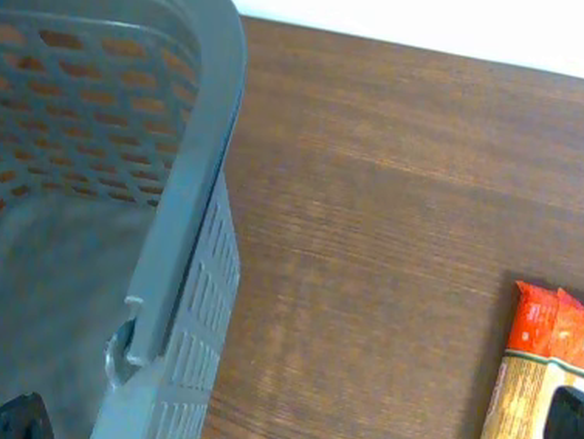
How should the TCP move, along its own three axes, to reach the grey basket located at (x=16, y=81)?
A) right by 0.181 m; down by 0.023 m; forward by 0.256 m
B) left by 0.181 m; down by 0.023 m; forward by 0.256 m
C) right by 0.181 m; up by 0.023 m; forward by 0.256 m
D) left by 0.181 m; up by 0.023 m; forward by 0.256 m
D
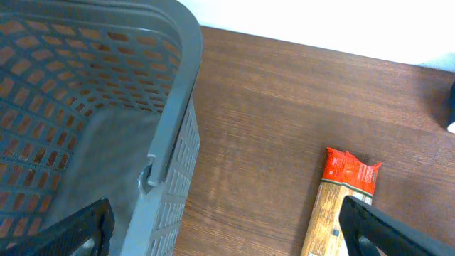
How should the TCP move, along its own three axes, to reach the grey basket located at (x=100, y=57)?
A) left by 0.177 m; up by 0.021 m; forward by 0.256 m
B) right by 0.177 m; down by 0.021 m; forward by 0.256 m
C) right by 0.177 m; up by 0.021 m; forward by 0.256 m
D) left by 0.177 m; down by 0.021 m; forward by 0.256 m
A
